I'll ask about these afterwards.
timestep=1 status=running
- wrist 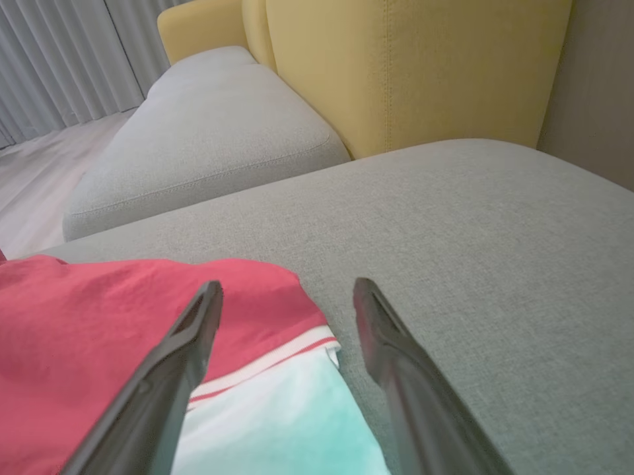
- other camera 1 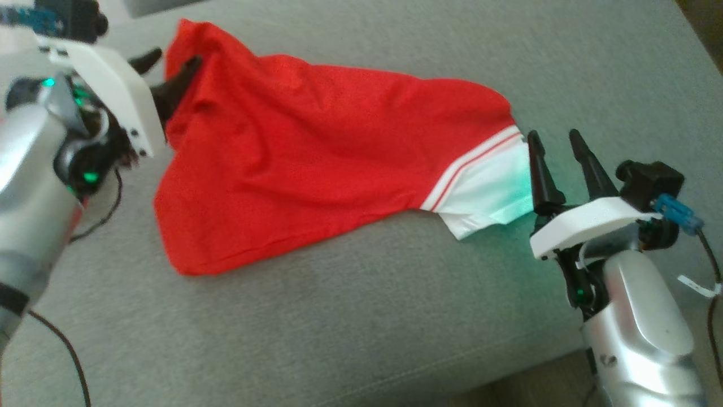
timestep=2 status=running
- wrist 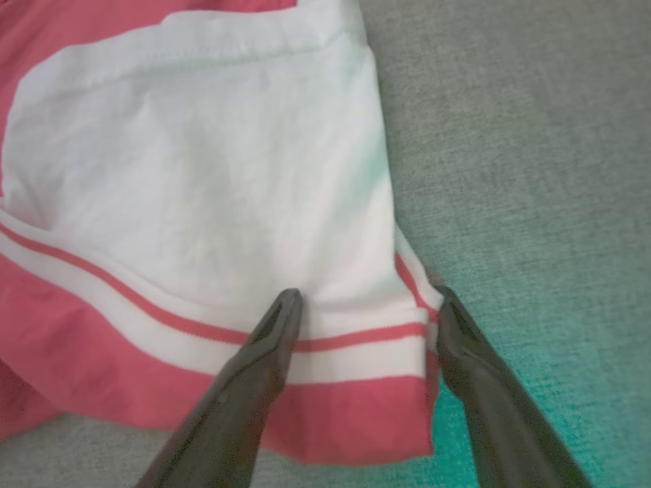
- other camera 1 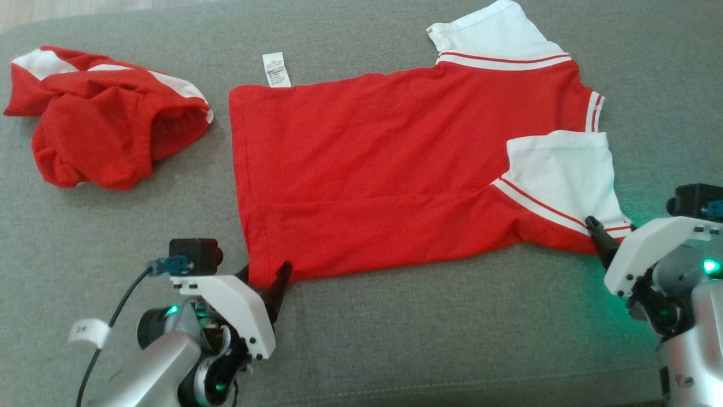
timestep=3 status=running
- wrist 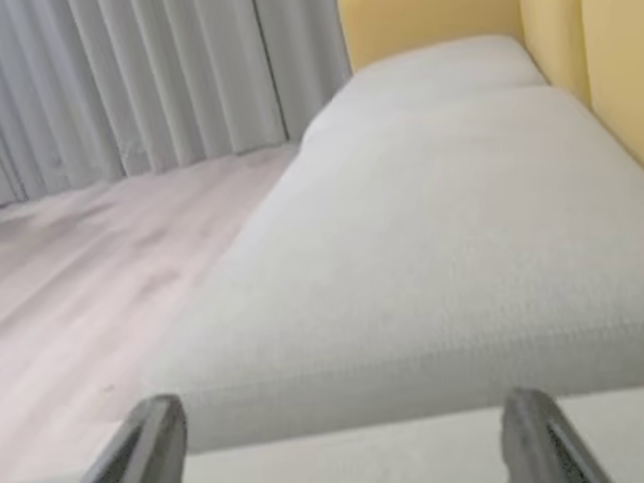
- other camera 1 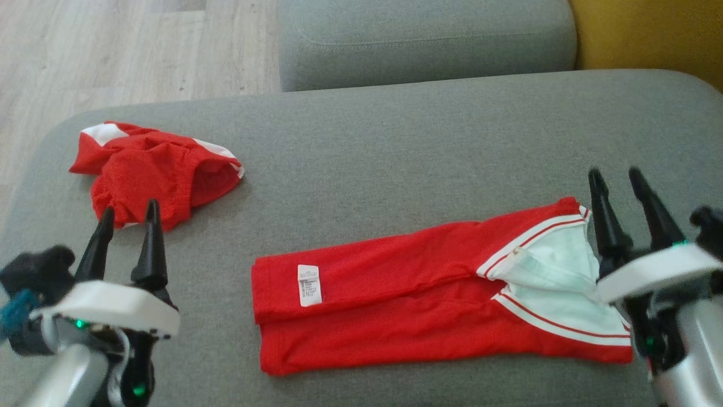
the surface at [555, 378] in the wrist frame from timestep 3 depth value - 24.2 inches
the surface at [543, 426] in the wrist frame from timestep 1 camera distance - 5.9 inches
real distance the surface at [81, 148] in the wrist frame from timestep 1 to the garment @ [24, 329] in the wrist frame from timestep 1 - 108.7 inches
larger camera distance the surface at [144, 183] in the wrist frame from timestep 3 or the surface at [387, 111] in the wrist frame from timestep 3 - the surface at [144, 183] in the wrist frame from timestep 3
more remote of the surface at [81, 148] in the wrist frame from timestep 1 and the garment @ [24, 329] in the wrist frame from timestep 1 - the surface at [81, 148] in the wrist frame from timestep 1
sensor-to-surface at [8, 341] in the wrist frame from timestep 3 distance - 80.4 inches
